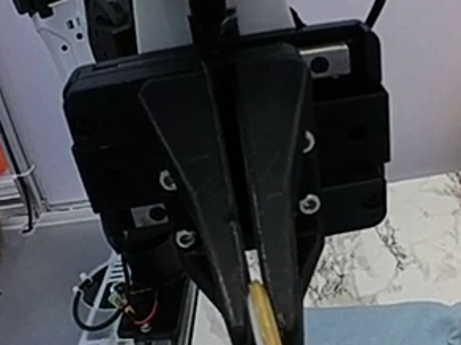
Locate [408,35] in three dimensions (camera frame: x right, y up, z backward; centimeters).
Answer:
(23.9, 18.6, -69.6)

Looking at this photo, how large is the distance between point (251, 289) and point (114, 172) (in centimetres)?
9.0

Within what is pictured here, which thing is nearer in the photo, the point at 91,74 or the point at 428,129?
the point at 91,74

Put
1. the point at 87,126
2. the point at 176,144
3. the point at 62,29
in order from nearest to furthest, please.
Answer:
the point at 176,144 → the point at 87,126 → the point at 62,29

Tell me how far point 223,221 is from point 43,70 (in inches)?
27.68

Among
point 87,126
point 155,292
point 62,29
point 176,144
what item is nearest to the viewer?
point 176,144

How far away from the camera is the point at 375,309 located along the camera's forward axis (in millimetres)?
518

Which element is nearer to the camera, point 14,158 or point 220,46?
point 220,46

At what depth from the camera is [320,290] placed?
571 mm

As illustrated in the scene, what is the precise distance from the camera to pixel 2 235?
81.2 centimetres

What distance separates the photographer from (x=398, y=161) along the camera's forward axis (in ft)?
2.586

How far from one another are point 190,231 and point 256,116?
0.156 ft

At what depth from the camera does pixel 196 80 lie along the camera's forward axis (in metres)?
0.146

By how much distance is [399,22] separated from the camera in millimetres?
689

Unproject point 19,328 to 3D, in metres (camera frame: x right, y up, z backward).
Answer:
(-0.257, -0.188, -0.611)

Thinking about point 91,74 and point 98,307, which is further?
point 98,307

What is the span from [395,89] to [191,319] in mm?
420

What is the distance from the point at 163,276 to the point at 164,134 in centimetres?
48.8

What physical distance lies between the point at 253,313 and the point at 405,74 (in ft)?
2.275

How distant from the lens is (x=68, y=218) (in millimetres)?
814

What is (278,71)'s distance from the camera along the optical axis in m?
0.145

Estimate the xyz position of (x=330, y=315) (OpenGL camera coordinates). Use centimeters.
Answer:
(9.9, -14.5, -52.9)

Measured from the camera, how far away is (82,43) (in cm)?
49.3
